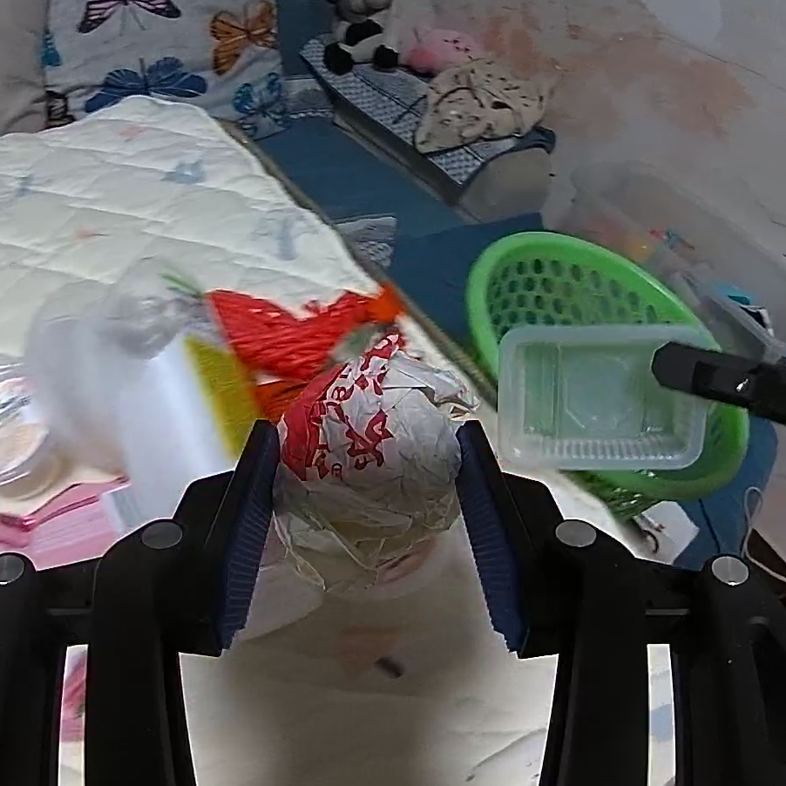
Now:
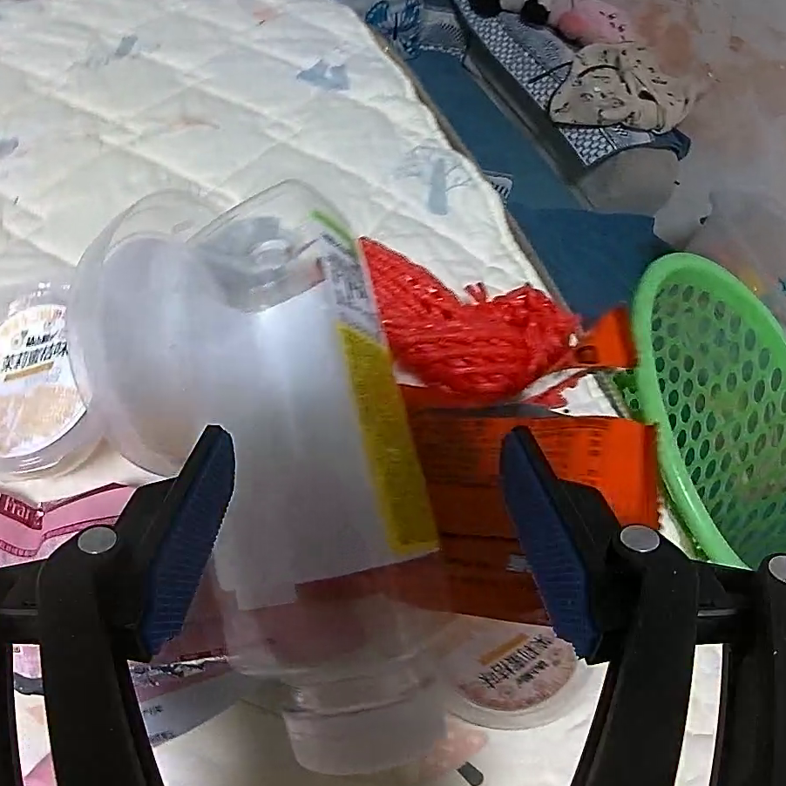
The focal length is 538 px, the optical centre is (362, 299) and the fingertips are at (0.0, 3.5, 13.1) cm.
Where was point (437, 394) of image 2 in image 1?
[286, 384]
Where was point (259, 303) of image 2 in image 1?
[152, 351]
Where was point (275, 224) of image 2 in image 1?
[144, 291]
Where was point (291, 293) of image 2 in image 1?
[170, 339]
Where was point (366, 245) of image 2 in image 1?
[217, 293]
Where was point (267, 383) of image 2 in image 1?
[161, 402]
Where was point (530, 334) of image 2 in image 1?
[348, 324]
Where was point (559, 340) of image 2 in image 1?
[373, 323]
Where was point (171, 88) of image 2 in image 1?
[67, 212]
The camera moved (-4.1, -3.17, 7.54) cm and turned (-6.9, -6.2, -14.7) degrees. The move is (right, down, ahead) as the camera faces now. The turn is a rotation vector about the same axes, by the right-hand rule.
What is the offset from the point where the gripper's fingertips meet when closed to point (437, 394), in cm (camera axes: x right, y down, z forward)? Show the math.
Same point in image 1: (286, 384)
Lens distortion: small
Without the rotation = (286, 384) rotated by (6.9, 6.2, 14.7) degrees = (334, 304)
Disparity in x = 334 - 437 = -103 px
Pixels from centre = 334 - 362 = -28 px
Depth = (focal length · move right - pixels from centre · move ahead) / disparity = (538 · (-4.1) - (-28) · 7.54) / (-103) = (-2205.8 - (-211.12)) / (-103) = -1994.68 / (-103) = 19.4 cm
Right of the camera = (x - centre x) · depth / focal length = (437 - 362) · 19.4 / 538 = 2.7 cm
Down from the camera = (y - centre y) · depth / focal length = (394 - 299) · 19.4 / 538 = 3.4 cm
Offset = (right, down, depth) - fingertips = (2.7, 3.4, 19.4) - (0.0, 3.5, 13.1) = (2.7, -0.1, 6.3) cm
Between the fingers? no
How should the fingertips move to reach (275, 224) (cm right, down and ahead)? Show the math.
Same point in image 1: (144, 291)
Lens distortion: too large to triangulate
Depth by eye ≈ 15.6 cm
Right of the camera = (x - centre x) · depth / focal length = (275 - 362) · 15.6 / 538 = -2.5 cm
Down from the camera = (y - centre y) · depth / focal length = (224 - 299) · 15.6 / 538 = -2.2 cm
Offset = (right, down, depth) - fingertips = (-2.5, -2.2, 15.6) - (0.0, 3.5, 13.1) = (-2.5, -5.7, 2.5) cm
Between the fingers? no
